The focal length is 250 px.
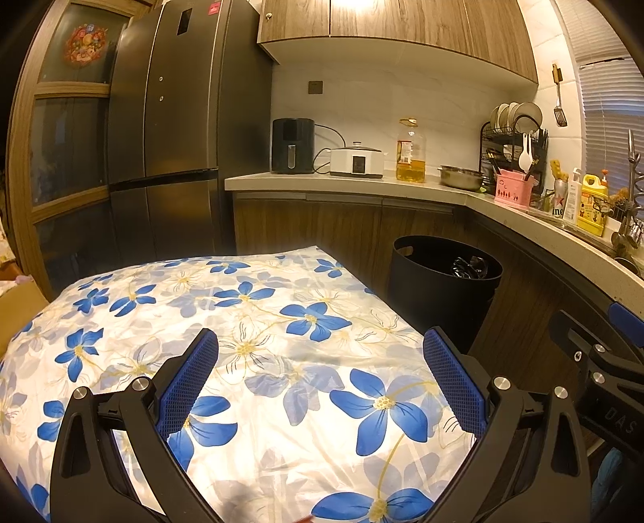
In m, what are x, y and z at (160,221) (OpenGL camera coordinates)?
(-0.701, 0.182, -0.921)

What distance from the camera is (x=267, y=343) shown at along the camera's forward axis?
0.29 meters

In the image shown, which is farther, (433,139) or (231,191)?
(433,139)

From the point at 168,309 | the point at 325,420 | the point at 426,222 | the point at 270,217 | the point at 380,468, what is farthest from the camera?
the point at 270,217

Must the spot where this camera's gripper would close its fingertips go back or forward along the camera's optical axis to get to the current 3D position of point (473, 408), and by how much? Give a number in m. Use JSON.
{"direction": "back", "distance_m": 0.071}

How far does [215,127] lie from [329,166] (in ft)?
1.93

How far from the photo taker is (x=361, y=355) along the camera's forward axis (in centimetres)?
28.2

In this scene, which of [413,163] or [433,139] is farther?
[433,139]

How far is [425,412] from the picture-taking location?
0.20m

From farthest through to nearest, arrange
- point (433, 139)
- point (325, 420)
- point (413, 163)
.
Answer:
point (433, 139), point (413, 163), point (325, 420)

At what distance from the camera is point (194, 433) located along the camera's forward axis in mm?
169

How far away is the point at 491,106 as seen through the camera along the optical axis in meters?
1.07

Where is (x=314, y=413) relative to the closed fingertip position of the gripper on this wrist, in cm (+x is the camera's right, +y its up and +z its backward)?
(-0.5, -11.2, -8.1)

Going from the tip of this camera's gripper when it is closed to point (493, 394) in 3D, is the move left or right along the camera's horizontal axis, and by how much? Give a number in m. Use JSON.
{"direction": "right", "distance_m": 0.057}

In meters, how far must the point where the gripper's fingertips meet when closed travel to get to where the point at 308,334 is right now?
0.20

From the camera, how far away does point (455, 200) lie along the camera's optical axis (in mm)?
837

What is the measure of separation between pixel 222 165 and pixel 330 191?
1.504ft

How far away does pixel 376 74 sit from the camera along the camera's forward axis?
44.88 inches

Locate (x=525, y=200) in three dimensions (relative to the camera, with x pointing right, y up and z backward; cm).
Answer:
(78.3, 23.9, -68.6)

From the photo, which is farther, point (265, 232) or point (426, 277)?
point (265, 232)

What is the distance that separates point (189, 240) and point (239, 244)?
0.23 meters

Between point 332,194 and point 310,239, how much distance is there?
206mm

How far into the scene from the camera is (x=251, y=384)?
0.777 ft

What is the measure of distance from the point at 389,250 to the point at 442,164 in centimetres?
78.2

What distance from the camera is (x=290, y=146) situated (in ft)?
3.68

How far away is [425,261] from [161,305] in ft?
1.80

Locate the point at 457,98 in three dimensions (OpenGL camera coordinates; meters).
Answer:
(0.840, 1.014, -1.106)
